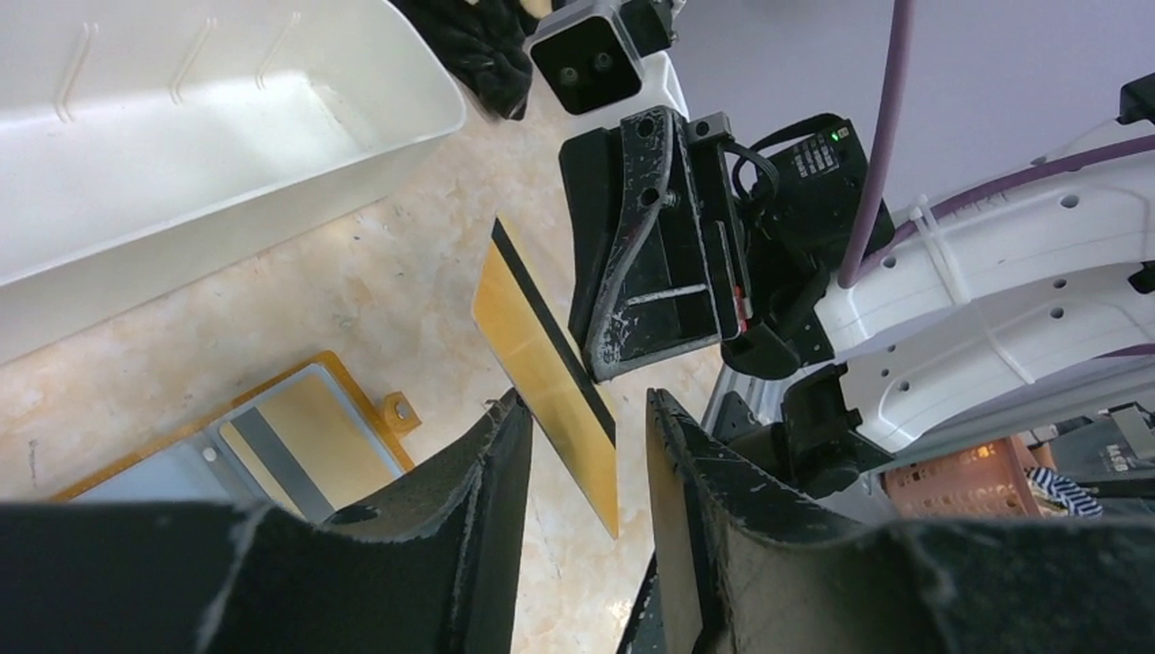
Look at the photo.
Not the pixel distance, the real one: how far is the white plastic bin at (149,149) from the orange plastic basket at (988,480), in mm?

948

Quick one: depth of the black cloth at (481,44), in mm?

502

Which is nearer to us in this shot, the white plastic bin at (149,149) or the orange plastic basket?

white plastic bin

